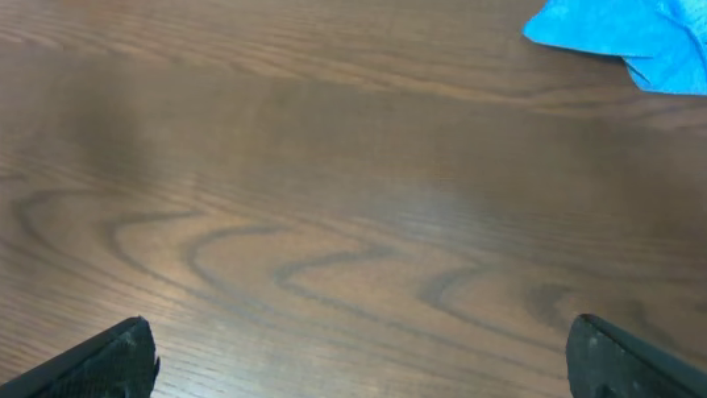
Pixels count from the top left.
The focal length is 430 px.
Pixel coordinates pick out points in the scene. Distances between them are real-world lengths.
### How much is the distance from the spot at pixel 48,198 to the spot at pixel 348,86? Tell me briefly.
35.0 centimeters

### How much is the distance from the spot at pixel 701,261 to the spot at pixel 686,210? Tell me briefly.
4.9 centimeters

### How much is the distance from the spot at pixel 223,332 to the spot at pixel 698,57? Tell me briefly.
52.8 centimeters

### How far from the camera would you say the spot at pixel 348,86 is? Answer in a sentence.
I'd estimate 48.2 centimeters.

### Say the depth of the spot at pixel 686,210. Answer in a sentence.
It's roughly 38.9 centimeters from the lens.

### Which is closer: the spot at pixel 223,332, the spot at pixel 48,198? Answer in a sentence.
The spot at pixel 223,332 sits closer.

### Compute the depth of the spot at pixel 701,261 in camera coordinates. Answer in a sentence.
I'd say 37.0 centimeters.

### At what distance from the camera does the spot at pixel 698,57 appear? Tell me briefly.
Around 41.5 centimeters.

